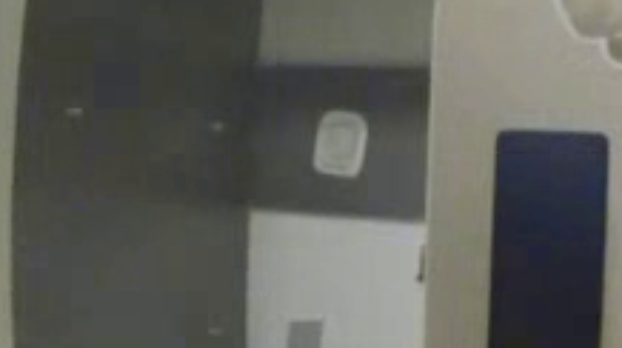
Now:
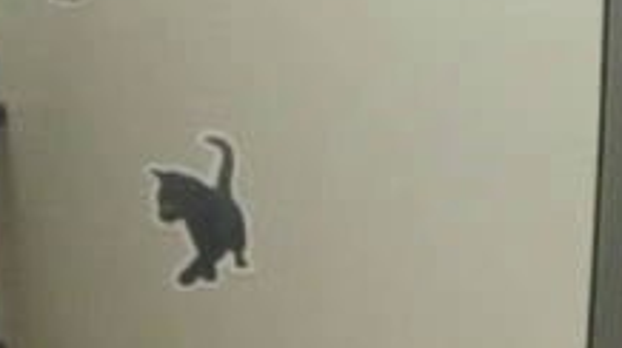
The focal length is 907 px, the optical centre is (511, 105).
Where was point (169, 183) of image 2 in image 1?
out of view
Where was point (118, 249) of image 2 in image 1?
out of view
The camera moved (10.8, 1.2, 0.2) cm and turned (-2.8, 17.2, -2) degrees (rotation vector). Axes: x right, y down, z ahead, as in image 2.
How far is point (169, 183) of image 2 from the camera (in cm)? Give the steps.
Same point in image 1: out of view, so can't triangulate
Depth ≈ 29.8 cm
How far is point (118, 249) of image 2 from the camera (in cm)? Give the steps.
Same point in image 1: out of view, so can't triangulate
Depth ≈ 29.7 cm
